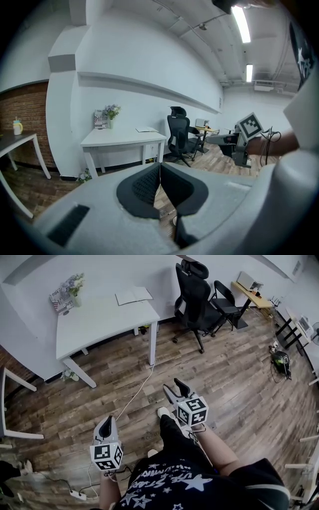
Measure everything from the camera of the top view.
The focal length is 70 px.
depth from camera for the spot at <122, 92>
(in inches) It's about 40.2 inches away.
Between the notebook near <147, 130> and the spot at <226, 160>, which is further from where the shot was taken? Probably the spot at <226, 160>.
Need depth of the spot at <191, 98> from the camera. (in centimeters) 172.6 centimeters, roughly.
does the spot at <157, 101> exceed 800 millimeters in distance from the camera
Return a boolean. true
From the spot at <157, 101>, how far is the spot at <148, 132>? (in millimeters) About 697 millimeters apart.
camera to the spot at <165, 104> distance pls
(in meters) Looks like 1.495 meters.
